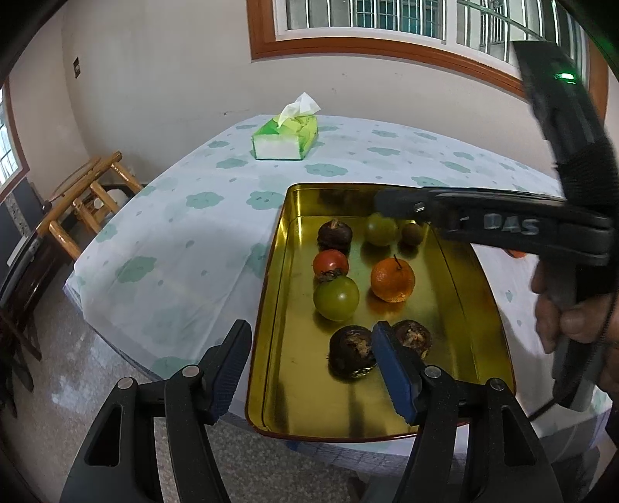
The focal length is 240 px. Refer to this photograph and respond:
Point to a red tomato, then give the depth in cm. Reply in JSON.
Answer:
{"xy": [330, 262], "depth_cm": 20.4}

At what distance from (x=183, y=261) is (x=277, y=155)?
0.853 feet

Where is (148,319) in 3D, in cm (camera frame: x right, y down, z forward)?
(-16.5, 5.8, 19.7)

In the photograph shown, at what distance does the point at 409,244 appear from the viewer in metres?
0.251

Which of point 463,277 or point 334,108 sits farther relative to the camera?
point 334,108

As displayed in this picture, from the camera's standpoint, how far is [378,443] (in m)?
0.128

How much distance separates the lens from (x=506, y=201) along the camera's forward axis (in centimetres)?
6.3

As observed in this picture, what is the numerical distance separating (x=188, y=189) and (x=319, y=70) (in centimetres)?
69.9

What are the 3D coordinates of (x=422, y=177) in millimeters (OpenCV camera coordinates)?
(190, -144, 356)

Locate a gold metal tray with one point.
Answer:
(271, 294)

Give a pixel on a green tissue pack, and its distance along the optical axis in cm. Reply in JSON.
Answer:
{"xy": [286, 136], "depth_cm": 37.1}

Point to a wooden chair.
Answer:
[83,201]

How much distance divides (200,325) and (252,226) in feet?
0.451

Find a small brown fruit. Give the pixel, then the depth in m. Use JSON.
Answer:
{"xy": [411, 233], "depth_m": 0.243}

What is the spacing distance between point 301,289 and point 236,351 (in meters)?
0.128

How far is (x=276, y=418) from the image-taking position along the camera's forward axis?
14.3 centimetres

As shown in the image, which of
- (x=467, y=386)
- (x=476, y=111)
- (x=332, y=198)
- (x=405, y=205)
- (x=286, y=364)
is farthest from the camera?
(x=476, y=111)

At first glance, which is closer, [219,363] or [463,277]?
[219,363]

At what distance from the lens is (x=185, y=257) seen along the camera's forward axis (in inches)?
9.98

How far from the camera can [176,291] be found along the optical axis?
0.221 metres

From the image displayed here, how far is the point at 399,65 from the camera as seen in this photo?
56.4 cm

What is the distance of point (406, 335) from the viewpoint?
15.5cm
